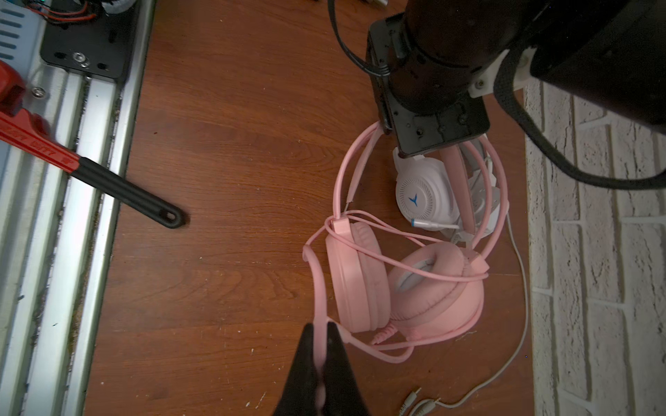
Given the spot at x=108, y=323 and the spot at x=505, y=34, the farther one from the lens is the spot at x=108, y=323.
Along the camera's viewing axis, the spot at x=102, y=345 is 9.5 inches out.
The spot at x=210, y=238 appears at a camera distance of 11.2 inches.
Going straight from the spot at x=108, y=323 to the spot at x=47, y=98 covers 9.0 inches.
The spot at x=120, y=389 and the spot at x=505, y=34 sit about 16.1 inches from each other.
